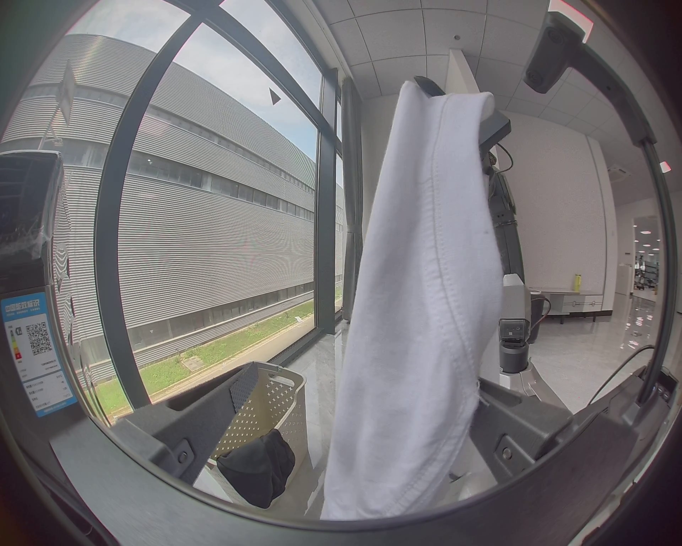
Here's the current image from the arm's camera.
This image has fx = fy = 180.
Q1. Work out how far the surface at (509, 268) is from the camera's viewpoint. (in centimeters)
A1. 31.6 cm

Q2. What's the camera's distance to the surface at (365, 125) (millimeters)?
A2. 1860 mm

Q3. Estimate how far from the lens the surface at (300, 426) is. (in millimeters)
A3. 456 mm

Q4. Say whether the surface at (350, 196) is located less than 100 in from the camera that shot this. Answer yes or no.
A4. yes

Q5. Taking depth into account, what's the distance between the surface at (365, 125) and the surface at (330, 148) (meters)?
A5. 0.840 m

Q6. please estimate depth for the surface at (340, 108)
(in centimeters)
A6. 156.8 cm

